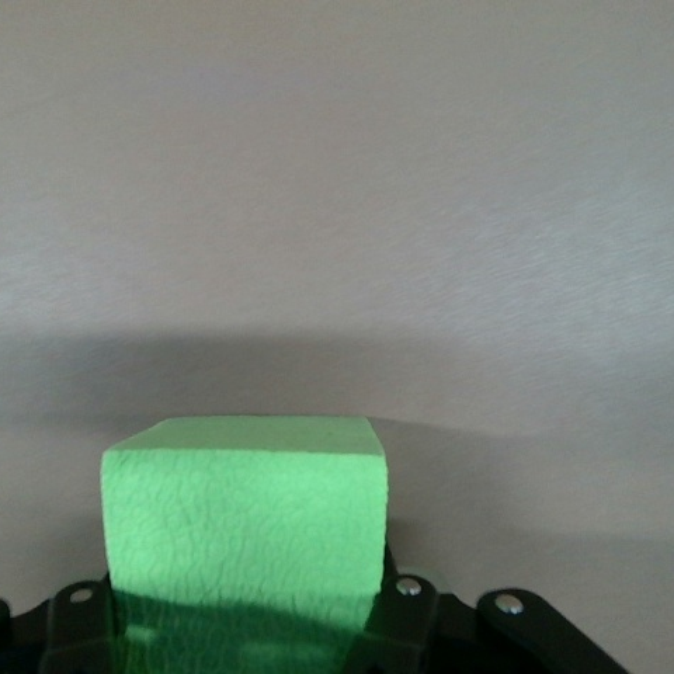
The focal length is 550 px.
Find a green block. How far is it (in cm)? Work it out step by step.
Location: (246, 520)
Endpoints: (107, 544), (384, 544)
Apparent size = 384 - 107 = 277 px
Real size ≈ 5.6 cm
Distance = focal length · real size / apparent size = 550 · 5.6 / 277 = 11.1 cm
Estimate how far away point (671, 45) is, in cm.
15.4
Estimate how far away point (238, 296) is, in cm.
17.3
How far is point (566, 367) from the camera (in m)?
0.160
